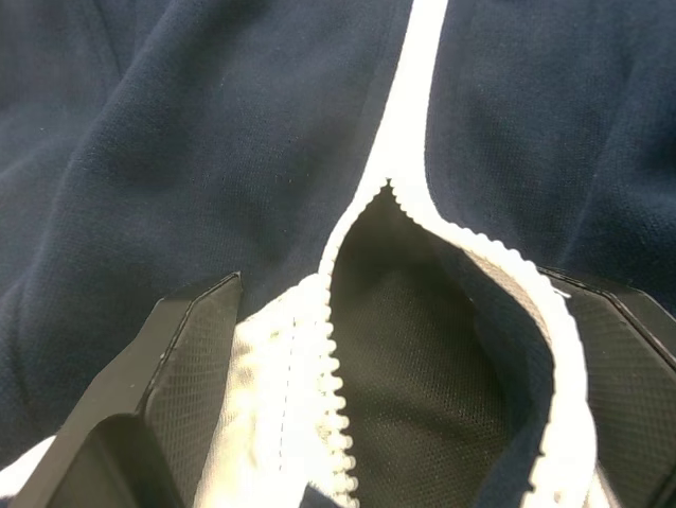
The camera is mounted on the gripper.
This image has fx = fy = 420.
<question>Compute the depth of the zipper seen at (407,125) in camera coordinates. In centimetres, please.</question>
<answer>Its depth is about 10 centimetres.</answer>
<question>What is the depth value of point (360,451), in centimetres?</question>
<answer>It's 8 centimetres away.</answer>
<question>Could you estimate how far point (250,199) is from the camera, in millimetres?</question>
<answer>103 millimetres, roughly.</answer>
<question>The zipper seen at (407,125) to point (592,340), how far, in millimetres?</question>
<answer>It's about 61 millimetres.</answer>
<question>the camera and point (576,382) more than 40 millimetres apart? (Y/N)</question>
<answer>Y</answer>
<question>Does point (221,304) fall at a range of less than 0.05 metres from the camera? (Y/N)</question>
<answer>N</answer>
